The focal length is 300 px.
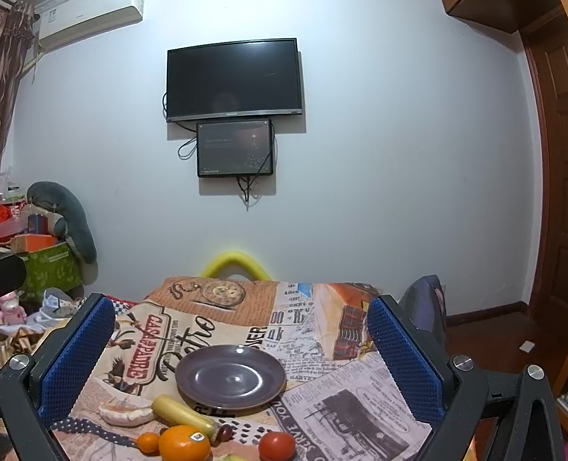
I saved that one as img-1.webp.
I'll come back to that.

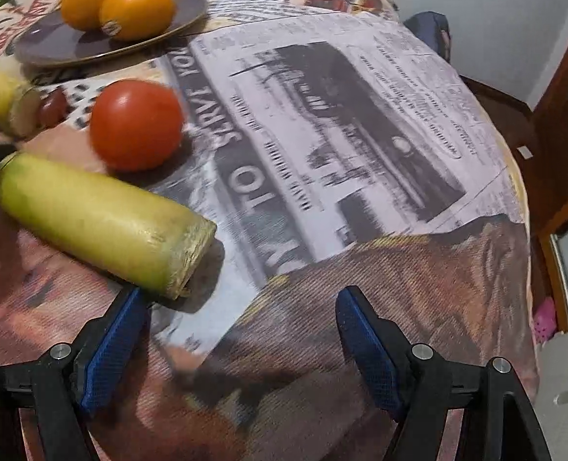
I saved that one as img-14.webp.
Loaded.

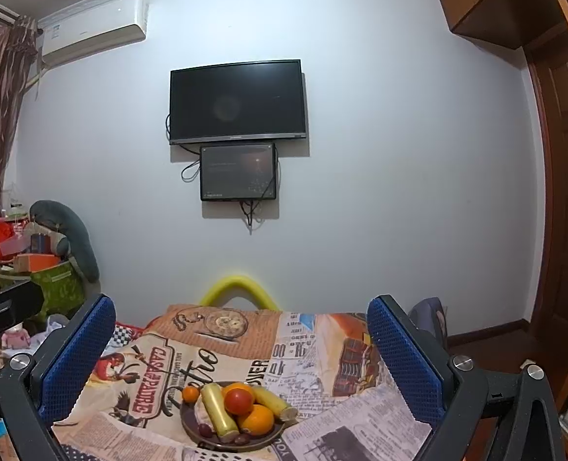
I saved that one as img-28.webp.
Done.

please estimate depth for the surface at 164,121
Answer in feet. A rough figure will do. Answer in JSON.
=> {"answer_ft": 5}
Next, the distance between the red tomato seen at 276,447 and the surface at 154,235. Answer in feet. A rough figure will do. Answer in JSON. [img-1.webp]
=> {"answer_ft": 5}
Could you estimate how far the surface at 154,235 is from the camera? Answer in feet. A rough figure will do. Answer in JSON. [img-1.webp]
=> {"answer_ft": 5}
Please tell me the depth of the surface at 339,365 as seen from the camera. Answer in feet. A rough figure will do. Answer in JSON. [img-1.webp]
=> {"answer_ft": 2}
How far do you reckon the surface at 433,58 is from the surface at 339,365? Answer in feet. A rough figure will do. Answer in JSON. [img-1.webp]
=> {"answer_ft": 6}
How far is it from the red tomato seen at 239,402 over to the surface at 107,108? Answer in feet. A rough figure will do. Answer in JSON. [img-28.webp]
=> {"answer_ft": 6}
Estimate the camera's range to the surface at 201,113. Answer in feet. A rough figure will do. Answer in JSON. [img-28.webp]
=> {"answer_ft": 5}
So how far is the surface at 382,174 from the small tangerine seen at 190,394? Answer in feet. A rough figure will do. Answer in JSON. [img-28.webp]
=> {"answer_ft": 5}
